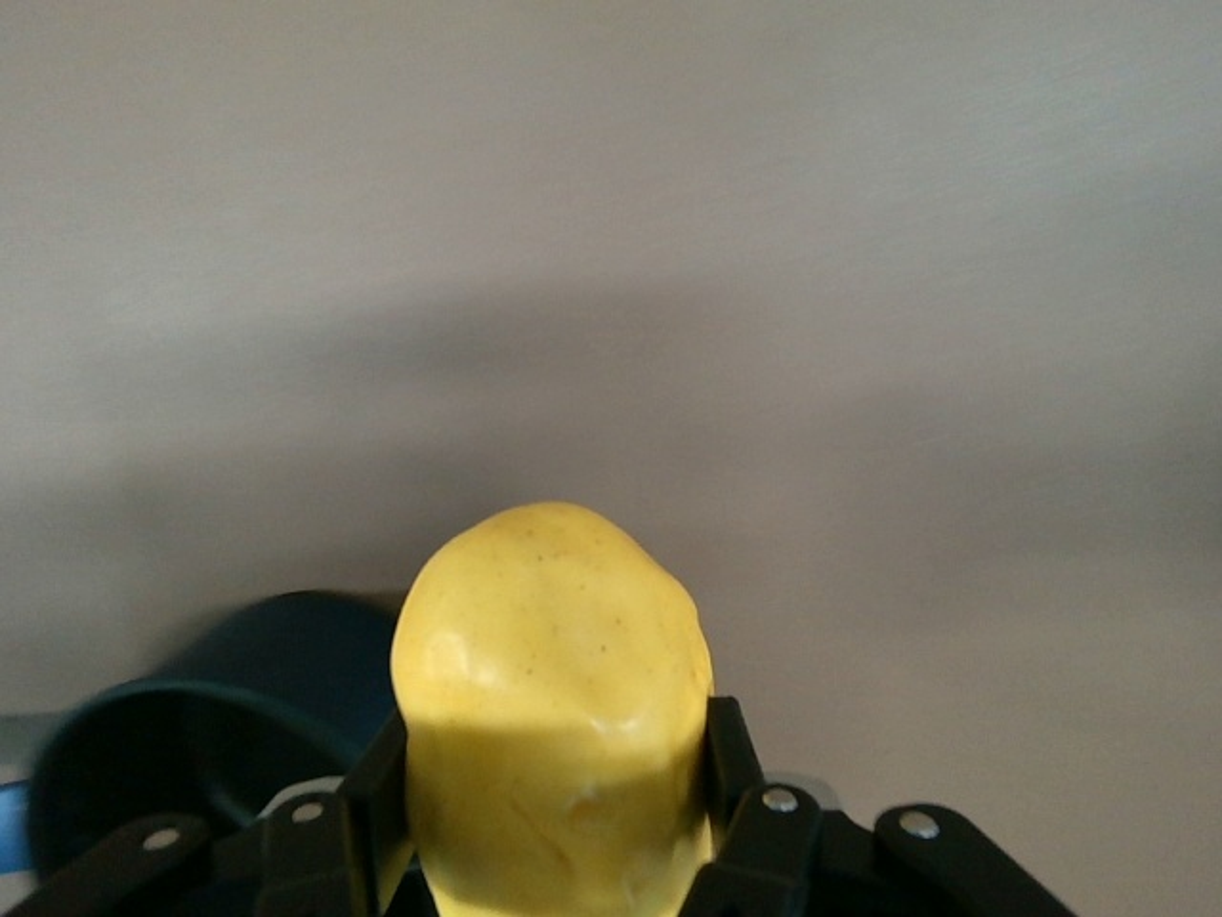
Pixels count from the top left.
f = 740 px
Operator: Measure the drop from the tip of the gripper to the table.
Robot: about 139mm
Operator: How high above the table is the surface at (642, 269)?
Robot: about 0mm
